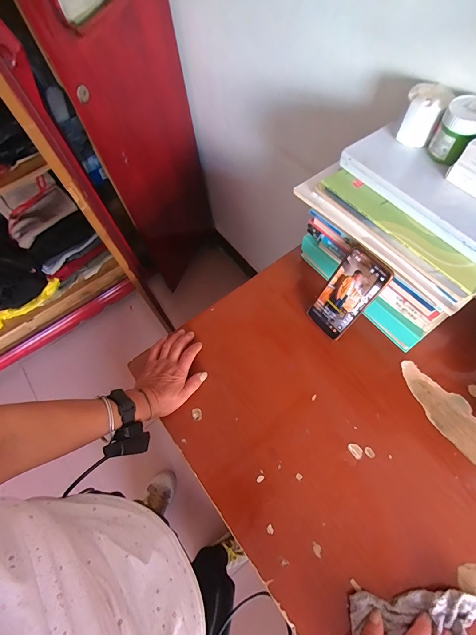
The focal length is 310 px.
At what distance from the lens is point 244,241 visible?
1263 mm

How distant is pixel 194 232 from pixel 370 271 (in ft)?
3.83

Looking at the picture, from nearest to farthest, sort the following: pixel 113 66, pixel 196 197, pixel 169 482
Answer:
pixel 113 66, pixel 169 482, pixel 196 197

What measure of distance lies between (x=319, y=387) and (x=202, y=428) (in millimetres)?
211

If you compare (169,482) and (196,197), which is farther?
(196,197)

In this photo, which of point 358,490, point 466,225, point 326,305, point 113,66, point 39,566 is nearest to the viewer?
point 39,566

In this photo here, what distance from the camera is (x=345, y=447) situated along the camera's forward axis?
496mm

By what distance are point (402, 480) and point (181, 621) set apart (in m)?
0.35

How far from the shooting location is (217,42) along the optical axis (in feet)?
2.47

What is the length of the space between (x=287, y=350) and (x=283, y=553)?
30.6 cm

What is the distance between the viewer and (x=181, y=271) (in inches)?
53.59

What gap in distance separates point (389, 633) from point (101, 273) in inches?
55.03

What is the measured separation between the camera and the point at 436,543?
0.44 meters

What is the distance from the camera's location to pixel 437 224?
40.9cm

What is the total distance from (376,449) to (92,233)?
4.019ft

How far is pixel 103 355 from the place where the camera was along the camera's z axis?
1629mm

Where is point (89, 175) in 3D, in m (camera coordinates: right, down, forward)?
(-0.529, -0.504, 1.114)

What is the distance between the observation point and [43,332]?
4.471ft

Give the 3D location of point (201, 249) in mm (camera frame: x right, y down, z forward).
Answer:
(-192, -357, 1643)

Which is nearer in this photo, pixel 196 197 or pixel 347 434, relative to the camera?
pixel 347 434

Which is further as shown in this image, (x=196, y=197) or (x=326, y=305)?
(x=196, y=197)

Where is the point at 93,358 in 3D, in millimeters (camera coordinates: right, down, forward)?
(-742, 212, 1614)

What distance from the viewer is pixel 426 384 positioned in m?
0.53
